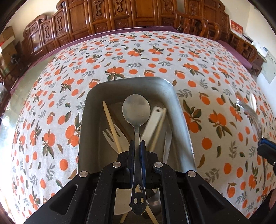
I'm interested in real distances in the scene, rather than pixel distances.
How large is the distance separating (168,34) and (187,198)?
0.595 meters

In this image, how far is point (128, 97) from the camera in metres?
0.146

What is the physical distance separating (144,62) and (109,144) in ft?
0.723

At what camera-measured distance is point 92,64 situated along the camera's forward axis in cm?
27.9

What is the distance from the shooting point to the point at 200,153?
140 mm

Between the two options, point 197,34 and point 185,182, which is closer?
point 185,182

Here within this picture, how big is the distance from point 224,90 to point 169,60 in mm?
176

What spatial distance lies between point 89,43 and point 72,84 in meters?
0.305

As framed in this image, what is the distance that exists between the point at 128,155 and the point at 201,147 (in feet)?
0.407

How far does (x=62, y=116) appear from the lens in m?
0.188

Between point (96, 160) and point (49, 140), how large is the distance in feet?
0.408

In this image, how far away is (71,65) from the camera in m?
0.296

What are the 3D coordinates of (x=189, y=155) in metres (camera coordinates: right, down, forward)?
(0.056, 0.046, 0.100)

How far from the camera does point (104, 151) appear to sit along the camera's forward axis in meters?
0.149

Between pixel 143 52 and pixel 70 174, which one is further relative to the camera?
pixel 143 52

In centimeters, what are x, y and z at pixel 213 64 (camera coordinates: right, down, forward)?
(25.7, -16.6, 27.4)

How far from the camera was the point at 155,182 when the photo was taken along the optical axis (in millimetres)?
63

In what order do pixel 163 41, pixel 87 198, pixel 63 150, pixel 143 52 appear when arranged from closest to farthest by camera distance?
pixel 87 198 < pixel 63 150 < pixel 143 52 < pixel 163 41

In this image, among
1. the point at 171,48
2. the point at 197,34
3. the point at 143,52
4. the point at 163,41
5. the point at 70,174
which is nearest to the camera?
the point at 70,174

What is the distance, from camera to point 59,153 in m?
0.146

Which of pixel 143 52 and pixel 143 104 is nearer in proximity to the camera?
pixel 143 104

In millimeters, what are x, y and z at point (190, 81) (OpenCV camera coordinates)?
(121, -72, 222)

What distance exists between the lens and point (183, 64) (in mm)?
261
